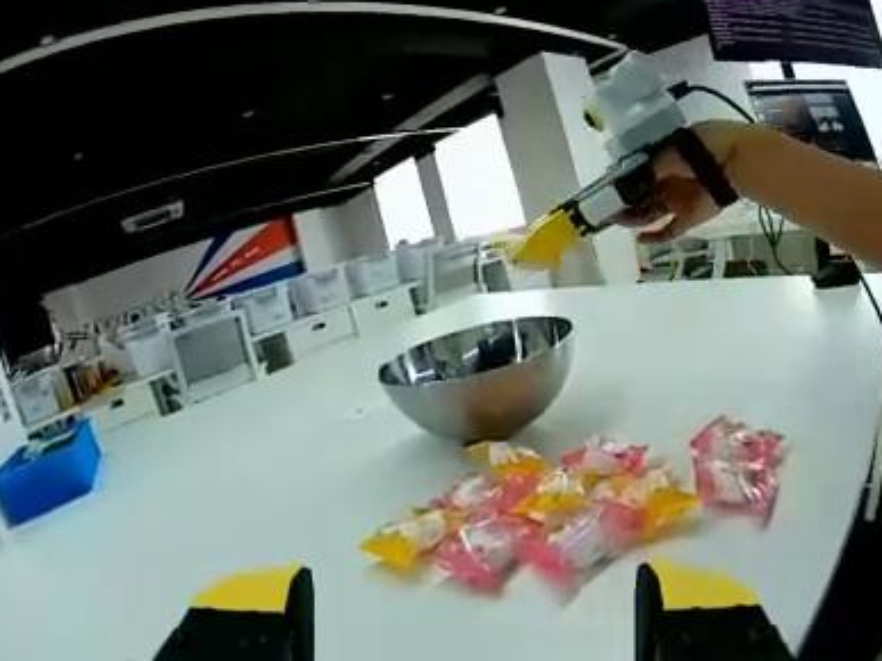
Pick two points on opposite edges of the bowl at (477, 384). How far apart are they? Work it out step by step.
True size ≈ 15.8 cm
Opposite edges: (402, 411), (570, 354)
Size in pixels = √((570 − 402)² + (411 − 354)²) = 177 px
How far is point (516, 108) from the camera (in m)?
4.405
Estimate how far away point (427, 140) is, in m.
5.403
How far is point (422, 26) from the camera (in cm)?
320.8
